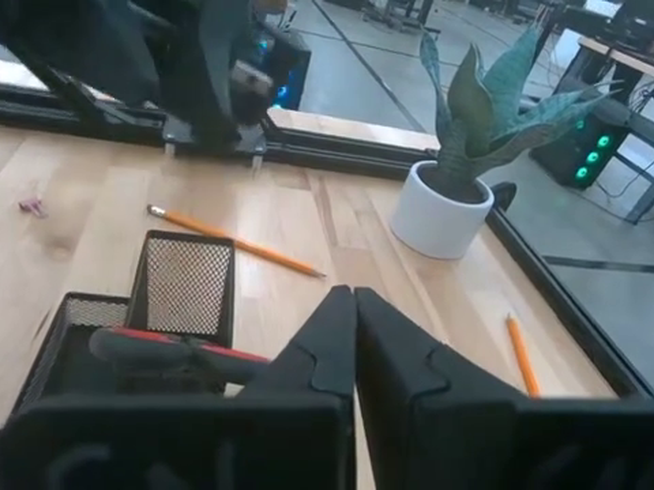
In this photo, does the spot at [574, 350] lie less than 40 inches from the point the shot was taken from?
yes

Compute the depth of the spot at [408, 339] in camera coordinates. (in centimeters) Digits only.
8.0

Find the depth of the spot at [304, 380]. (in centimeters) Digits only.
6.4

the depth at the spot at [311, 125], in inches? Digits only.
27.3

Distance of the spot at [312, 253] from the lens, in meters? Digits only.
0.454

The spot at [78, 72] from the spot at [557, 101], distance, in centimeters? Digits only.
43.1

